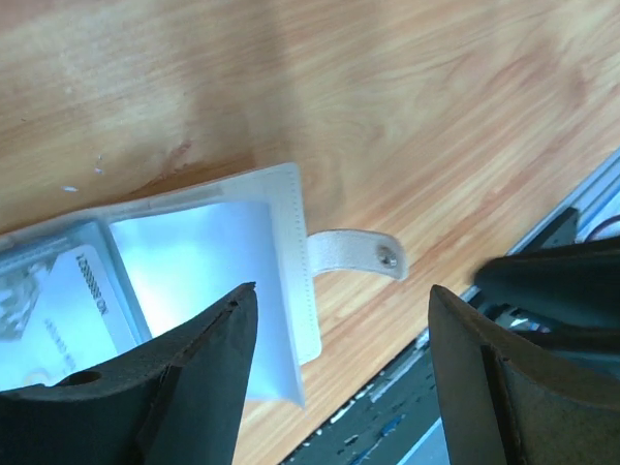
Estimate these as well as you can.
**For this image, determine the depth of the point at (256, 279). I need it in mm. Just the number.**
177

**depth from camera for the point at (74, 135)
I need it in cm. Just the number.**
15.1

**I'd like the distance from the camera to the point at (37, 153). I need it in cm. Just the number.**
14.6

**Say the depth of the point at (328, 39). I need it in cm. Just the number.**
19.7

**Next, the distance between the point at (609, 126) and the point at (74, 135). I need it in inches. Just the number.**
19.5

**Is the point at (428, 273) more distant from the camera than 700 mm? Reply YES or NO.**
NO

